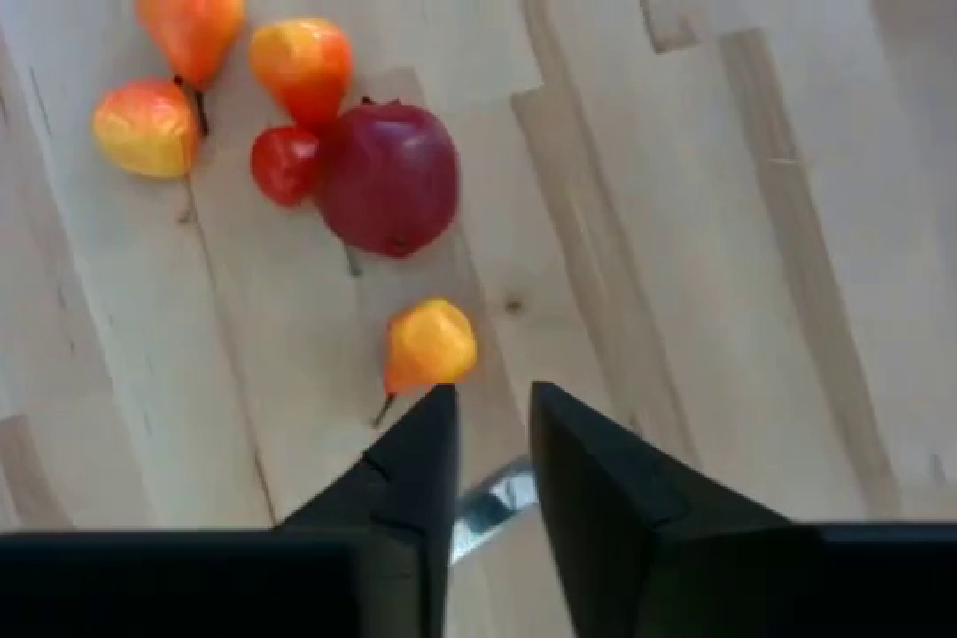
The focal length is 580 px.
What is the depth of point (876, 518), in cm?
22.0
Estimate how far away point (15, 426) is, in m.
0.20
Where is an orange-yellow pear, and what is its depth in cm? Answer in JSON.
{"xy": [426, 346], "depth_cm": 18.2}
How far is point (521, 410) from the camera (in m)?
0.21
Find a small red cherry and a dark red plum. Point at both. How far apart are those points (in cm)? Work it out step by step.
Small red cherry: at (284, 160), depth ≈ 18.3 cm
Dark red plum: at (389, 174), depth ≈ 16.5 cm
Difference across the image ≈ 3.6 cm
Depth difference = 18.3 - 16.5 = 1.8 cm
Straight-line distance = √(difference across the image² + depth difference²) = √(3.6² + 1.8²) = 4.0 cm
